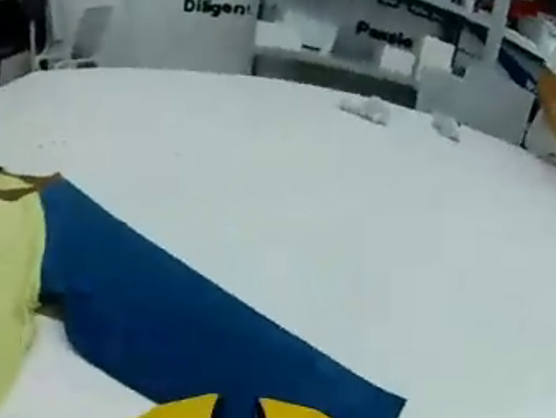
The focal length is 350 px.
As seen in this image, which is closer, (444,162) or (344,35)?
(444,162)

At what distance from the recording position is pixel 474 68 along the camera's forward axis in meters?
1.680

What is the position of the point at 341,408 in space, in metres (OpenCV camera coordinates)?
(0.050, 0.138, 0.214)

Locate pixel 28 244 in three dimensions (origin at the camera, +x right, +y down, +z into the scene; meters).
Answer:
(-0.246, 0.031, 0.280)

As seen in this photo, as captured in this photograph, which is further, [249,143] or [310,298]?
[249,143]

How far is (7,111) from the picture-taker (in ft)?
1.967

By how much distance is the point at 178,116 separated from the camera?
24.68 inches

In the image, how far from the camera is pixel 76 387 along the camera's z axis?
0.609 ft

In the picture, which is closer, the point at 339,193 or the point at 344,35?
the point at 339,193

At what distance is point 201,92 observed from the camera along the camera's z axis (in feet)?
2.550

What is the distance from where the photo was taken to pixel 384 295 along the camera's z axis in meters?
0.320

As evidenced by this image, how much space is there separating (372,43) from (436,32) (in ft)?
1.865

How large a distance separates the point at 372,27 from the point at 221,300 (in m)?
2.639

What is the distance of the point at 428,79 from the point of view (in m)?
1.024

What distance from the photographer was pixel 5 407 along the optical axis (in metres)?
0.153

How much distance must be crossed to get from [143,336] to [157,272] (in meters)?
0.070

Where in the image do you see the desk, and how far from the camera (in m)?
(367, 206), 0.453 m

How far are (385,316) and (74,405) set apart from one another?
26.4 centimetres
